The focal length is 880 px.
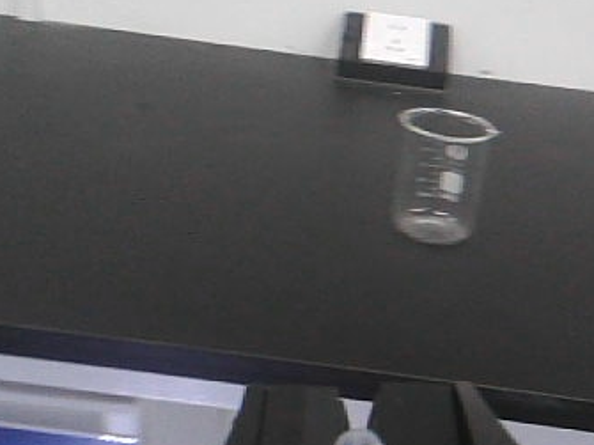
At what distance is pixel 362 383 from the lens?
1.774ft

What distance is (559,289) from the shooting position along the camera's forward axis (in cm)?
65.1

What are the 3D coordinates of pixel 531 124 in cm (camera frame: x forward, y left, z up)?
(102.0, -27.7, 11.6)

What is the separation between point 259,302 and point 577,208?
0.356 meters

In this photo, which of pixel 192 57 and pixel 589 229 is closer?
pixel 589 229

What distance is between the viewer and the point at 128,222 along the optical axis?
69.4cm

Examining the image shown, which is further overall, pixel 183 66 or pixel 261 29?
pixel 261 29

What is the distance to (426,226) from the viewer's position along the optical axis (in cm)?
69.6

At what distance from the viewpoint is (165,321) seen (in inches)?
22.44

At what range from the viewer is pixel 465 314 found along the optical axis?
0.608m

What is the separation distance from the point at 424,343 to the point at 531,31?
71.1 centimetres

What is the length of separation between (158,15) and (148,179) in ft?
1.657

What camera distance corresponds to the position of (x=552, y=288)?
65.3cm

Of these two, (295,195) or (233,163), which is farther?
(233,163)

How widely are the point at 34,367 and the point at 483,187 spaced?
1.465 ft

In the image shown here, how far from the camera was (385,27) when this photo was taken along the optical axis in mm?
1146

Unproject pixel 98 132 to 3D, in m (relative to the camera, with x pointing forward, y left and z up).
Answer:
(0.866, 0.192, 0.088)

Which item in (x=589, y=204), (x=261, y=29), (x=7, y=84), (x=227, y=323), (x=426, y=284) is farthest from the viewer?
(x=261, y=29)

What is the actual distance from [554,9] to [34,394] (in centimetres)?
84.5

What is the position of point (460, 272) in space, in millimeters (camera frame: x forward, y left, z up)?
(664, -125, -38)

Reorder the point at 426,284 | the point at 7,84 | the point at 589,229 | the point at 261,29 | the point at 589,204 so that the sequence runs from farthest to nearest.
the point at 261,29, the point at 7,84, the point at 589,204, the point at 589,229, the point at 426,284

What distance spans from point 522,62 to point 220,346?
0.776m

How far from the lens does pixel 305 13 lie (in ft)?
3.876
